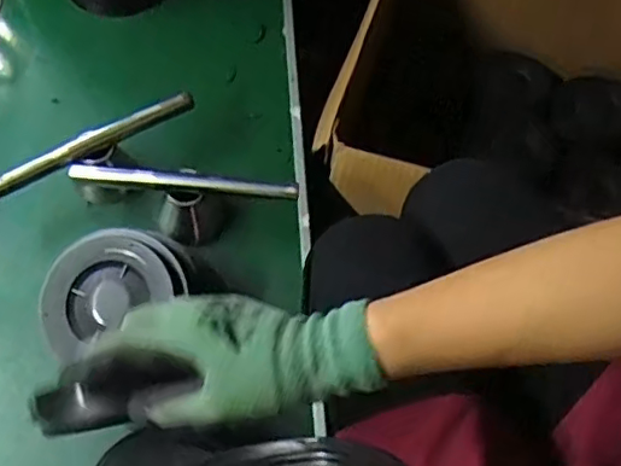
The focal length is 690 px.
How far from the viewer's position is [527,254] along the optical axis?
386 millimetres

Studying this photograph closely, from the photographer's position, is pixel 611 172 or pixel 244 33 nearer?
pixel 244 33

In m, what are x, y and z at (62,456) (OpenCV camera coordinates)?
(-0.197, 0.177, 0.542)

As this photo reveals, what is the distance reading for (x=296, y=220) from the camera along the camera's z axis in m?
0.66

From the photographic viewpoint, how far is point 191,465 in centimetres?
48.2

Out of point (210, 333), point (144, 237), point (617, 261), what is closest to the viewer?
point (617, 261)

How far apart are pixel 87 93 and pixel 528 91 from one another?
62.3cm

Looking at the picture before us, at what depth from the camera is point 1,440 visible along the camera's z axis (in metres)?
0.55

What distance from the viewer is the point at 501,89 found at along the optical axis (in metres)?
1.02

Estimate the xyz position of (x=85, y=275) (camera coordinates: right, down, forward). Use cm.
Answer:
(-18.3, 3.5, 55.3)

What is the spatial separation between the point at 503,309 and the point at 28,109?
0.56m

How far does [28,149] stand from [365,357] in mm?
469

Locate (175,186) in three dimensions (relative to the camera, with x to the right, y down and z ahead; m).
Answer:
(-0.120, -0.041, 0.608)

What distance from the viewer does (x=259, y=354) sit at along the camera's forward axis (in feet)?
1.27

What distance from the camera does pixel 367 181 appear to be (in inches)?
27.93

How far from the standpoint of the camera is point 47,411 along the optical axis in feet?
1.48

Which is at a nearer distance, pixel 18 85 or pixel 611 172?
pixel 18 85

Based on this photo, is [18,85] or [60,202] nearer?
[60,202]

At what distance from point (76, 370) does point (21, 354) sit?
0.20 m

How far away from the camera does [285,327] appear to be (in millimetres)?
403

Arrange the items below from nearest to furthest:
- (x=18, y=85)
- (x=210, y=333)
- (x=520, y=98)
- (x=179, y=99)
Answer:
1. (x=210, y=333)
2. (x=179, y=99)
3. (x=18, y=85)
4. (x=520, y=98)

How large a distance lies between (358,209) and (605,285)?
1.307ft

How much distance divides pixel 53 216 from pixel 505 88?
668mm
